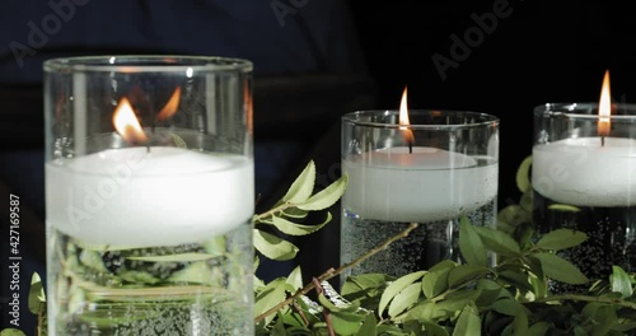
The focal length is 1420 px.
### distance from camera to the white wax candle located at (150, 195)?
53.9 cm

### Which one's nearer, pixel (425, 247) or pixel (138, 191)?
pixel (138, 191)

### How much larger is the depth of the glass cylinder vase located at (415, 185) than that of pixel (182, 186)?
16.0 cm

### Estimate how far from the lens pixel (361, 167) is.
71.0 cm

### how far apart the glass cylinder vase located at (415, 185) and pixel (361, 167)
2.9 cm

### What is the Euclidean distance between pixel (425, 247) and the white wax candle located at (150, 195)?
20.3 cm

